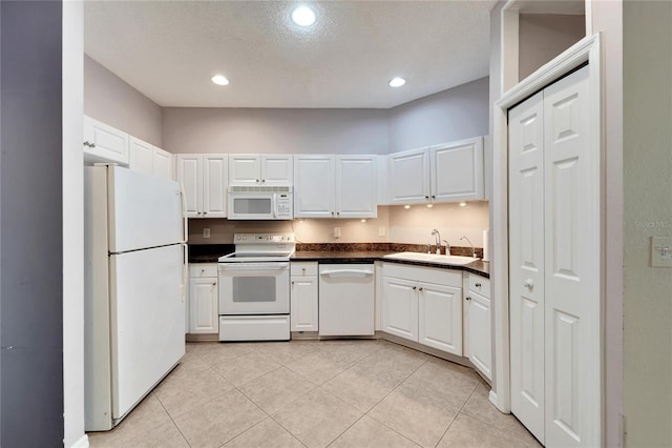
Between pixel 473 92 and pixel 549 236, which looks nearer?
pixel 549 236

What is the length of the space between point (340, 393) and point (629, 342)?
1.60m

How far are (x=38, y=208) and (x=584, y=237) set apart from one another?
8.59 ft

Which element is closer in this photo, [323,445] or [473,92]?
[323,445]

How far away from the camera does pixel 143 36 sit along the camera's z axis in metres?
1.93

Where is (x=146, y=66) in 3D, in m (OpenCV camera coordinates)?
(-1.73, -1.43, 2.33)

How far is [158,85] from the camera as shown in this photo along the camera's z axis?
2.68 meters

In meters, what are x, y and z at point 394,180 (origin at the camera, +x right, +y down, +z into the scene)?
(0.67, -0.50, 2.94)

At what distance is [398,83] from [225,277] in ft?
8.83

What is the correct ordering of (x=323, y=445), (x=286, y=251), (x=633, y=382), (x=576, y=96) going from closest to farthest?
(x=633, y=382)
(x=576, y=96)
(x=323, y=445)
(x=286, y=251)

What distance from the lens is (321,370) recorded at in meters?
2.15

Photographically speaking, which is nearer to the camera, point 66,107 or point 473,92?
point 66,107

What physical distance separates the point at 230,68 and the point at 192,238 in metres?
2.02

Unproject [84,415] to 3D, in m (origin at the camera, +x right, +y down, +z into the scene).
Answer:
(-1.49, 1.13, 1.51)

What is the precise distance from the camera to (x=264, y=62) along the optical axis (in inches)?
89.9

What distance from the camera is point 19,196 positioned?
125 cm

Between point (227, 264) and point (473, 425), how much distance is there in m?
2.38

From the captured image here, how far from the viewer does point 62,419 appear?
4.25 ft

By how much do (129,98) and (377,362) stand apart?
3605mm

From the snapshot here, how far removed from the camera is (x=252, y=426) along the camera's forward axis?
155 cm

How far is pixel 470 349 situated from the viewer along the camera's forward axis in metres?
2.10

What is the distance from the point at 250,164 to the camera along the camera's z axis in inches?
119

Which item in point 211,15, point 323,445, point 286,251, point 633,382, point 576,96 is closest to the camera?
point 633,382
